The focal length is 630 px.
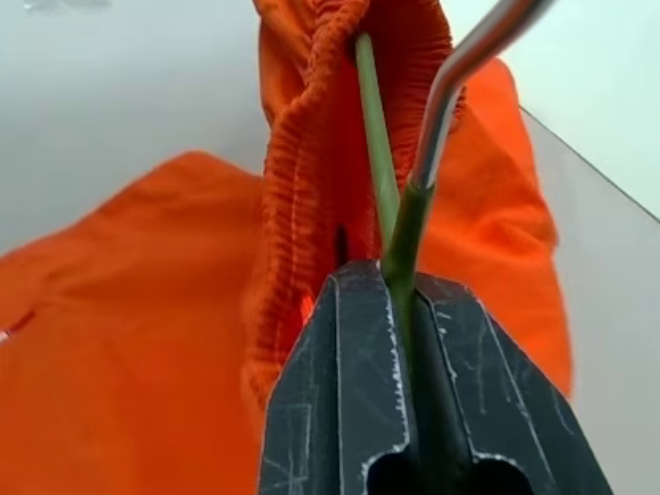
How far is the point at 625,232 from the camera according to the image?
0.329m

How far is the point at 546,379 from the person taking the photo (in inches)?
2.64

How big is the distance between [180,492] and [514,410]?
0.164 meters

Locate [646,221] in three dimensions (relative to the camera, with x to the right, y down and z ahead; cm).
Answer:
(17.2, -1.4, 33.6)

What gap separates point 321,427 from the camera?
0.203 ft

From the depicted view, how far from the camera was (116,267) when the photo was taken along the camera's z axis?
27.3cm

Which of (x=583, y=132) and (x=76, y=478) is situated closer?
(x=76, y=478)

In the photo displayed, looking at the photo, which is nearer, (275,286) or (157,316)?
(275,286)

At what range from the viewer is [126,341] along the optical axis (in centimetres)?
24.4

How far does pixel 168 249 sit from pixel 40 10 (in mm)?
314

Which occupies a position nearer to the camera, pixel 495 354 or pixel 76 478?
pixel 495 354

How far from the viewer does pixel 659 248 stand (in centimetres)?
32.0

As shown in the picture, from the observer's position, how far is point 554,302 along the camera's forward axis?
0.262 m

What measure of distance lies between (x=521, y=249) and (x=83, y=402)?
0.617 feet

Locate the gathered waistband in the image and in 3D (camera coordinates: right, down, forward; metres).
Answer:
(324,72), at (-0.001, -0.036, 0.127)

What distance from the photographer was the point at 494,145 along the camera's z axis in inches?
12.42

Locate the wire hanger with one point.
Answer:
(386, 167)

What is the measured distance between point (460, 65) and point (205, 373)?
0.186 m

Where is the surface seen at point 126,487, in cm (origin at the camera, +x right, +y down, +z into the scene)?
(-6.4, 7.5, 20.0)
